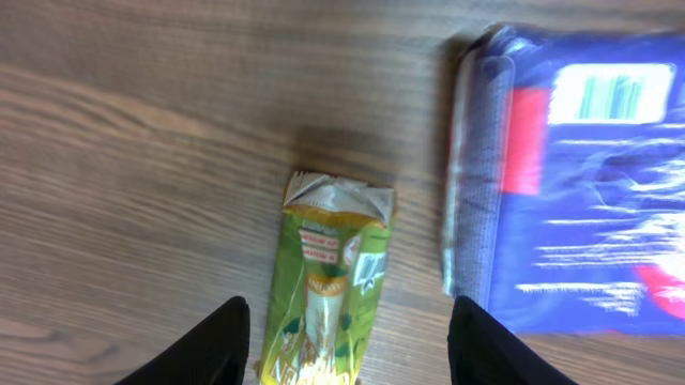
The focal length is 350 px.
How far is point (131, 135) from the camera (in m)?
0.183
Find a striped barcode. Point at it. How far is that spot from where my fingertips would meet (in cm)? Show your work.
Where the fingertips would meet: pixel (340, 316), depth ≈ 9.5 cm
Striped barcode: pixel (610, 94), depth ≈ 11.4 cm
Forward = object depth − fingertip depth = 11.4 − 9.5 = 1.9 cm
Right of the fingertips ≈ 9.0 cm
Down from the fingertips ≈ -6.7 cm
Straight-line distance = √(forward² + right² + down²) = √(1.9² + 9.0² + (-6.7)²) = 11.4 cm
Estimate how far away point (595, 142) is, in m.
0.118
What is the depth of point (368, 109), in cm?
17.4
